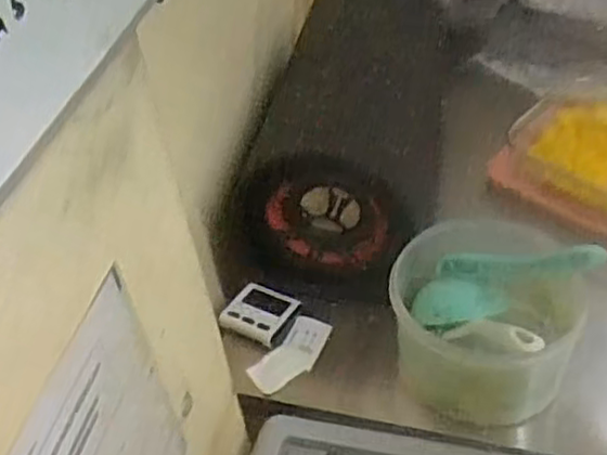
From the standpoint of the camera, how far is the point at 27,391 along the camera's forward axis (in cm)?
38.7

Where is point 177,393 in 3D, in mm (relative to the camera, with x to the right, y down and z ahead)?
(-96, 127, 577)

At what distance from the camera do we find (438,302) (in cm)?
77.6

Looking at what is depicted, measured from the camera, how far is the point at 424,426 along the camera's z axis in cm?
74.2

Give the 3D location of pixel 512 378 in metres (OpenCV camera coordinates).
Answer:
(0.183, 0.133, 0.673)

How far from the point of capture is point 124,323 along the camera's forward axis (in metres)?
0.469

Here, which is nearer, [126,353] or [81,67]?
[81,67]

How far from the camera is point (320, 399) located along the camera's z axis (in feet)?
2.542

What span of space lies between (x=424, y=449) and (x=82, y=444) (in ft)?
1.161

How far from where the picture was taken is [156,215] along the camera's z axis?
502 mm

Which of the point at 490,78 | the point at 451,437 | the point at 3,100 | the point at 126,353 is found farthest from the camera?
the point at 490,78

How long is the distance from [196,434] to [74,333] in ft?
0.689

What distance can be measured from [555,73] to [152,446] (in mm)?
853

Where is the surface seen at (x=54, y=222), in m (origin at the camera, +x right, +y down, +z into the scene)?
(-0.131, -0.003, 0.396)

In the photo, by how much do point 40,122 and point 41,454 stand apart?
17.7cm

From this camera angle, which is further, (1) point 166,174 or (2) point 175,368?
(2) point 175,368

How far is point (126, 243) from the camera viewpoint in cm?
46.3

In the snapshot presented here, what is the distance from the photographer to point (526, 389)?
687 millimetres

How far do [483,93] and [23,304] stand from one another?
37.95 inches

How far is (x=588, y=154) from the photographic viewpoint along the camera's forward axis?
1.028 meters

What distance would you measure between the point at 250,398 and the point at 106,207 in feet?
1.301

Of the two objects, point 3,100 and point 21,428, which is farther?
point 21,428

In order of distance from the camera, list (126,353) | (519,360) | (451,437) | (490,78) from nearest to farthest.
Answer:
1. (126,353)
2. (519,360)
3. (451,437)
4. (490,78)
